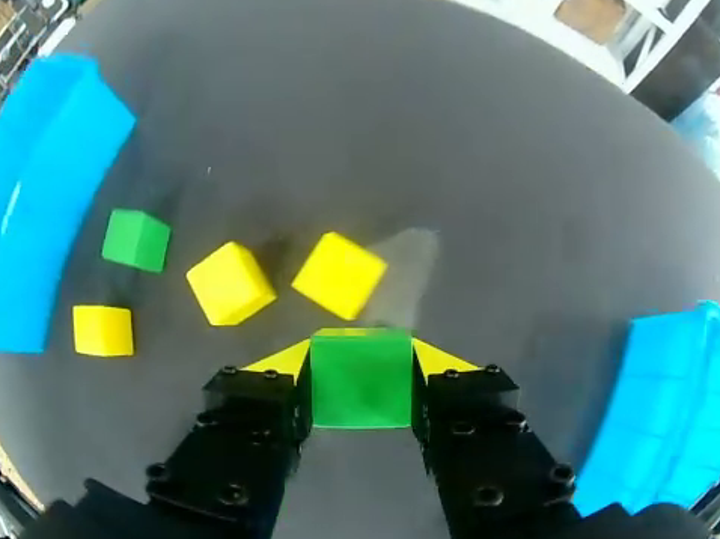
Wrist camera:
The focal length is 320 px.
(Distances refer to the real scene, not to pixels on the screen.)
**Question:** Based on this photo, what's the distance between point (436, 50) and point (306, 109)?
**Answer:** 107mm

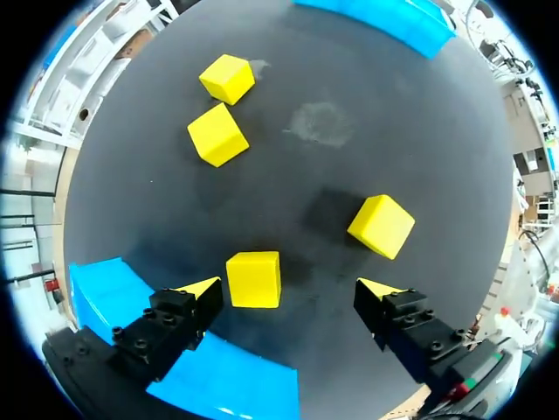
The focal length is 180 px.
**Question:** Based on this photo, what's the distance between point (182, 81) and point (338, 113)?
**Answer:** 162mm

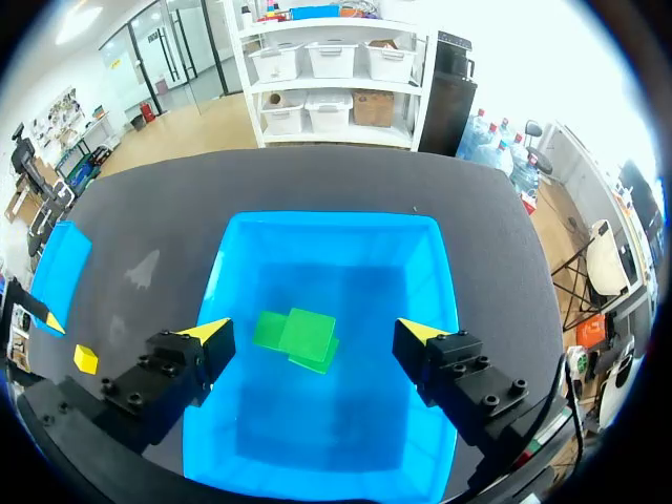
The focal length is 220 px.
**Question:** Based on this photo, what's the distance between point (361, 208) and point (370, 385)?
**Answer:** 195mm

